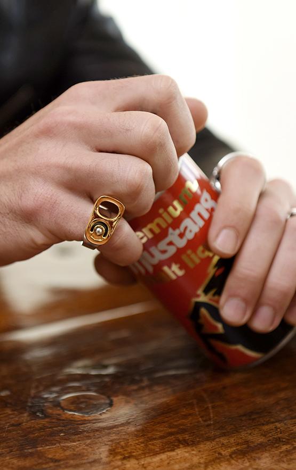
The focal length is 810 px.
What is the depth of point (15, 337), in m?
0.374
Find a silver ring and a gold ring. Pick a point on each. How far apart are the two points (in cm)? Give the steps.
Silver ring: at (220, 166), depth ≈ 36.3 cm
Gold ring: at (102, 221), depth ≈ 30.4 cm
Gap in the image plane ≈ 5.6 cm
Depth gap = 36.3 − 30.4 = 5.9 cm
Total distance = √(gap in the image plane² + depth gap²) = √(5.6² + 5.9²) = 8.1 cm
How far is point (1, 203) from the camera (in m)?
0.322
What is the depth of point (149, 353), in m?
0.357
